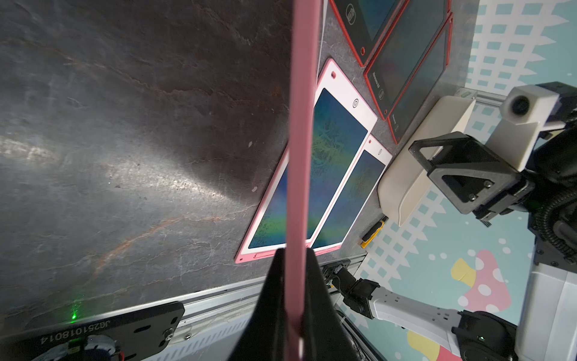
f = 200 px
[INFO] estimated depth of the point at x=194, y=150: 0.175 m
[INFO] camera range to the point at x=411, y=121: 0.470 m
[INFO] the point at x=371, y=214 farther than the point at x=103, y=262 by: 0.412 m
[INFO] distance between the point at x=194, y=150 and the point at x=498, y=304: 1.012 m
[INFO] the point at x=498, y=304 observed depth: 0.667 m
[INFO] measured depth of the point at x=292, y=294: 0.065 m
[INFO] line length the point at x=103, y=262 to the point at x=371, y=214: 0.565 m
